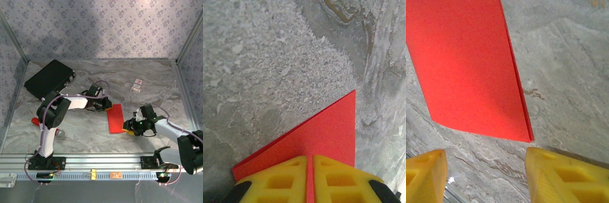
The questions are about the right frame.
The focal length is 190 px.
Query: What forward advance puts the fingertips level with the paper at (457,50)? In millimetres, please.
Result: 44 millimetres
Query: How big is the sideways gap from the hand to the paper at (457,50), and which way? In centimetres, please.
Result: 1.7 centimetres left
